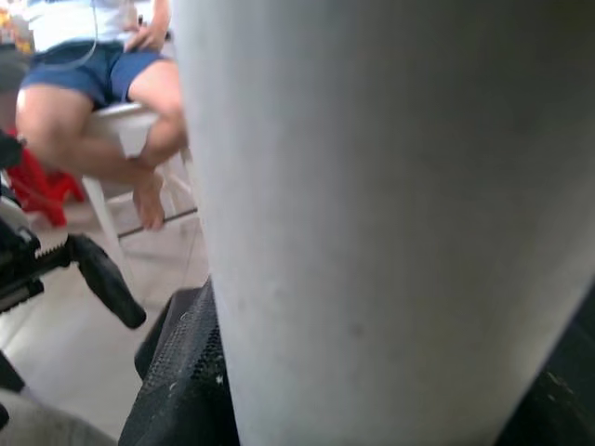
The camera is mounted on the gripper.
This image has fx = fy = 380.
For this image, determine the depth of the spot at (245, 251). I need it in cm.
5.6 cm
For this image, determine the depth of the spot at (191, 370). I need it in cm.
6.1 cm
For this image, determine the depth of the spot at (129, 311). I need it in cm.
23.0 cm
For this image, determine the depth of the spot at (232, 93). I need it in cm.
4.8 cm
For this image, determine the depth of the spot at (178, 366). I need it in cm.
6.1 cm
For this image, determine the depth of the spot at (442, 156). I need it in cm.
4.3 cm
